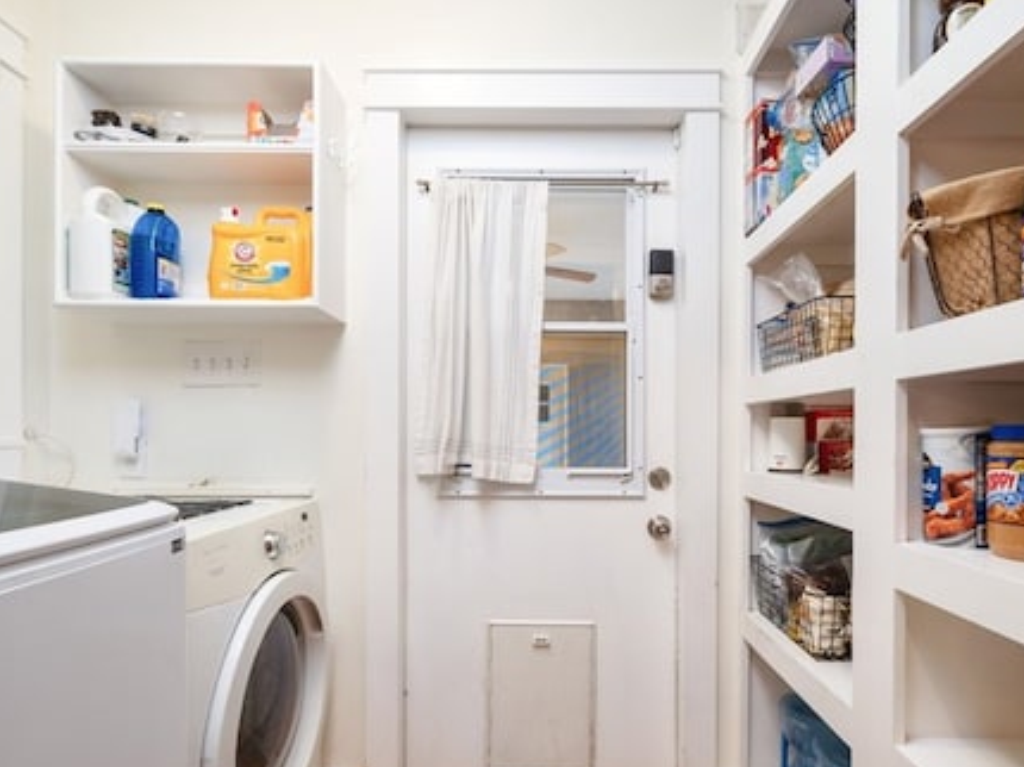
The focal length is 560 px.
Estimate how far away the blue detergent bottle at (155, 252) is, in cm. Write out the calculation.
Endpoints: (155, 205), (155, 299)
Real size ≈ 24.3 cm
Size in pixels = 299 − 205 = 94 px
Distance = focal length × real size / size in pixels = 560 × 24.3 / 94 = 144.8 cm
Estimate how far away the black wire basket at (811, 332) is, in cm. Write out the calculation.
Endpoints: (755, 343), (854, 317)
Real size ≈ 21.8 cm
Size in pixels = √((854 − 755)² + (343 − 317)²) = 102 px
Distance = focal length × real size / size in pixels = 560 × 21.8 / 102 = 119.7 cm
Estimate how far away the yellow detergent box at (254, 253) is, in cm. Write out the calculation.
Endpoints: (209, 255), (312, 254)
Real size ≈ 27.0 cm
Size in pixels = √((312 − 209)² + (255 − 254)²) = 103 px
Distance = focal length × real size / size in pixels = 560 × 27.0 / 103 = 146.8 cm
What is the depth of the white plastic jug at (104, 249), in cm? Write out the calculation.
Endpoints: (108, 187), (91, 299)
Real size ≈ 27.8 cm
Size in pixels = √((108 − 91)² + (299 − 187)²) = 113 px
Distance = focal length × real size / size in pixels = 560 × 27.8 / 113 = 137.8 cm
